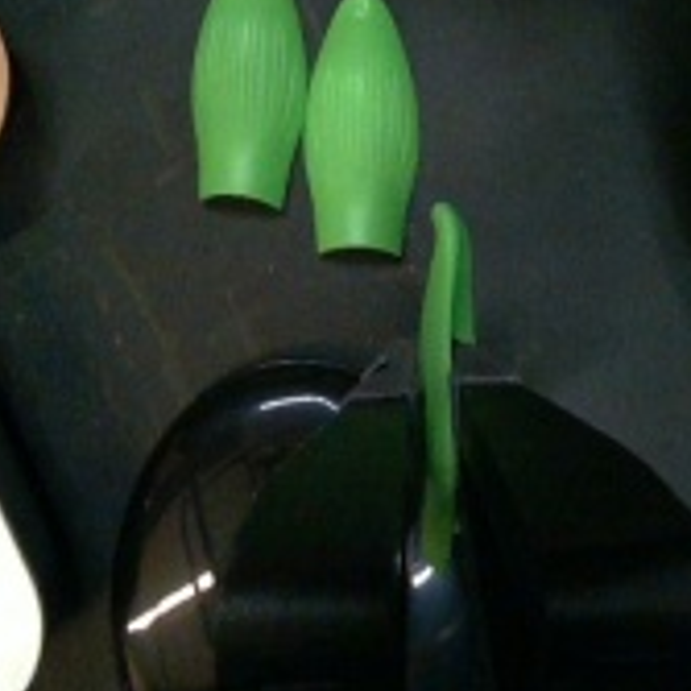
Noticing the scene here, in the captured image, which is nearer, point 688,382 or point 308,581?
point 308,581

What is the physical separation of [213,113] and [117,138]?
3.2 cm

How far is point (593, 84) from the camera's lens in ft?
0.601

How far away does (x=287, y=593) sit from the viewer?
0.073 m

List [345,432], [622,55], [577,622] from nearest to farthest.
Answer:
1. [577,622]
2. [345,432]
3. [622,55]

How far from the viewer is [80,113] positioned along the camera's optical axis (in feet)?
0.646

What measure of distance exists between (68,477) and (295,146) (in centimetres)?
10.2

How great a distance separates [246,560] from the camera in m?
0.075

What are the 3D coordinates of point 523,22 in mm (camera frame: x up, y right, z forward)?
(71, 52, 184)

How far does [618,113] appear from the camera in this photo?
183mm

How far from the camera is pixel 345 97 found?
0.181 m

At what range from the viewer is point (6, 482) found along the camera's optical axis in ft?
0.615

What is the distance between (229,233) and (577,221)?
103 mm

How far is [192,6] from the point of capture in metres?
0.192

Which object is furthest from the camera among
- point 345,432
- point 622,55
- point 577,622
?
point 622,55

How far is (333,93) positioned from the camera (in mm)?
183

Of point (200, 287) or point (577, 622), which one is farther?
point (200, 287)

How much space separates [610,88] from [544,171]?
0.088 ft

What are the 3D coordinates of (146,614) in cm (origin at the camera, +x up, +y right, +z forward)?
(-5.6, -5.5, 18.8)

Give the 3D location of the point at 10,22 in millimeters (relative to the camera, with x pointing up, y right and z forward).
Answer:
(72, -100, 197)

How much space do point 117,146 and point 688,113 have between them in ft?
0.557

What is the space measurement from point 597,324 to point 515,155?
45 millimetres

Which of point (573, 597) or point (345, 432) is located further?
point (345, 432)
